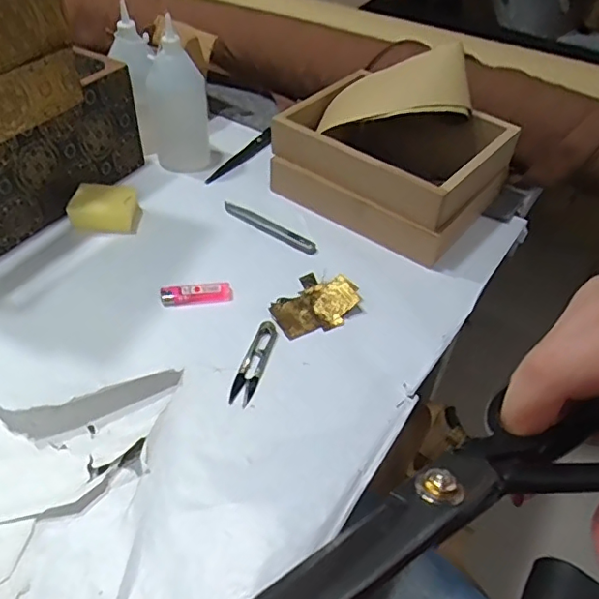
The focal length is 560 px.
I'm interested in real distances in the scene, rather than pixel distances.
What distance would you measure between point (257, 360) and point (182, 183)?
0.32 metres

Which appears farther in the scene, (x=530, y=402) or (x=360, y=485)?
(x=360, y=485)

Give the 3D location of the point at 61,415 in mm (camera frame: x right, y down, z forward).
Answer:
(-216, 105, 506)

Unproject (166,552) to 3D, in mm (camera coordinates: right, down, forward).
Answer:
(-102, 194, 428)

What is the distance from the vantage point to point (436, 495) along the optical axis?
178 millimetres

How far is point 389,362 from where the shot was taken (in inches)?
22.58

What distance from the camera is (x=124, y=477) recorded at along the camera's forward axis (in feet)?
1.53

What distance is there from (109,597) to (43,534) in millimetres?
75

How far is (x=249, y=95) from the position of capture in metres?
0.94

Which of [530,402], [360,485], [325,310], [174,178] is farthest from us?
[174,178]

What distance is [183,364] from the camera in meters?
0.56

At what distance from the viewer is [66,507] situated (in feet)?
1.45

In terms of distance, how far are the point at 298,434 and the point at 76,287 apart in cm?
30.2

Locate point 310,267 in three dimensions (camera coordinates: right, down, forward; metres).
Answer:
(0.012, -0.037, 0.659)

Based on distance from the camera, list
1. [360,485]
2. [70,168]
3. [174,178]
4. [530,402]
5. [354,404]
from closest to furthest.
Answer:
[530,402] → [360,485] → [354,404] → [70,168] → [174,178]

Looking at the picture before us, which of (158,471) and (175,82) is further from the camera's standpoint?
(175,82)

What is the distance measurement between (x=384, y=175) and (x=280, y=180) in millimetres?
170

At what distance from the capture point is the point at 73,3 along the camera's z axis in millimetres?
1002

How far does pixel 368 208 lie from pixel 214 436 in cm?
34.0

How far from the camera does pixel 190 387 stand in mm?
536

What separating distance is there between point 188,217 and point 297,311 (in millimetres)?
219

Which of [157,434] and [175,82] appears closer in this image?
[157,434]

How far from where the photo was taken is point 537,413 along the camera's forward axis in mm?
212
